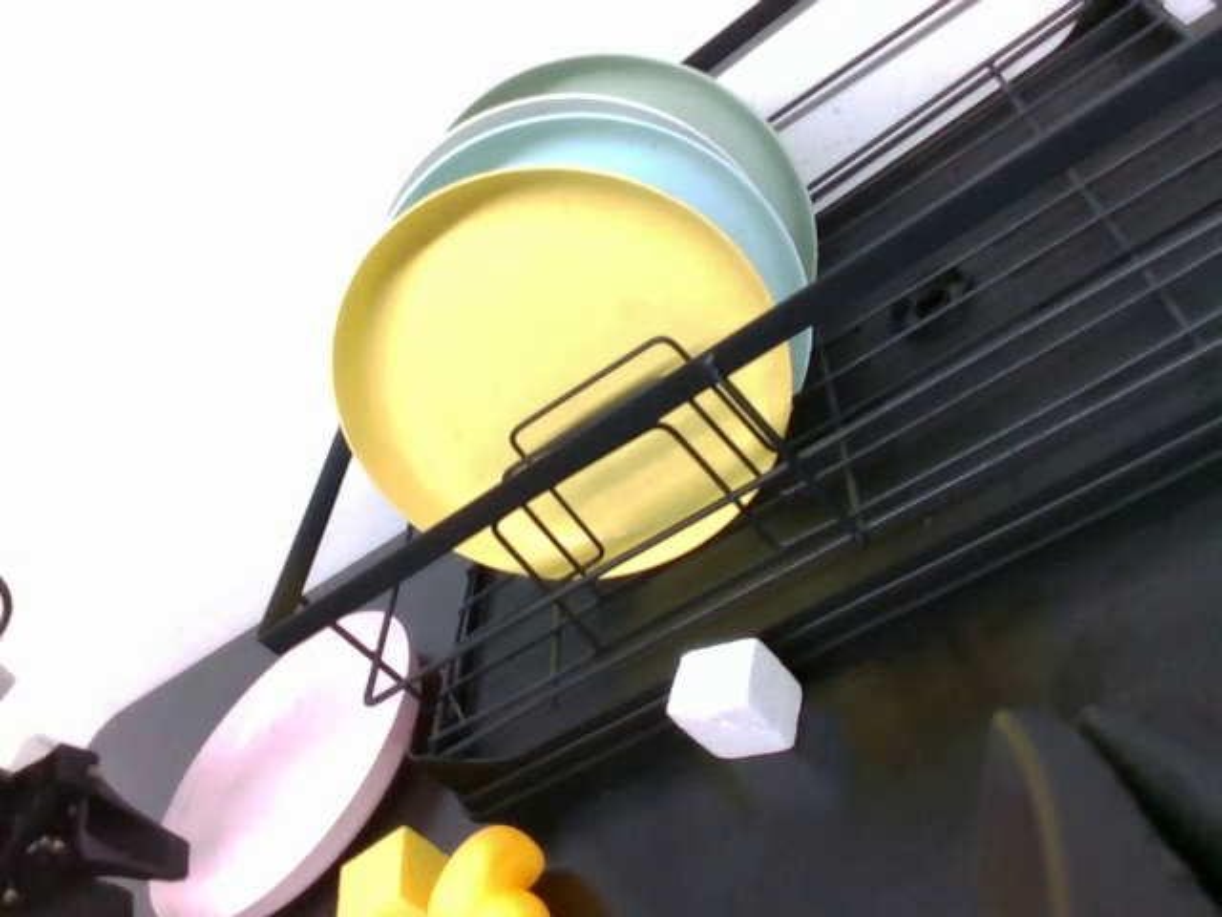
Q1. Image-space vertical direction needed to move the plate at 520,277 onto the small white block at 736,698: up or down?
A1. Down.

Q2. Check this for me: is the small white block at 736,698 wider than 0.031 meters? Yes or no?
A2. Yes.

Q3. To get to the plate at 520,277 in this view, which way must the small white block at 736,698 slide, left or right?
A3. Left.

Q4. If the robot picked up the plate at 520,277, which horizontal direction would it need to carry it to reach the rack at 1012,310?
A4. Right.

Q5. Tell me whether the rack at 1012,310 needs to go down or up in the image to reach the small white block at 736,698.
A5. Down.

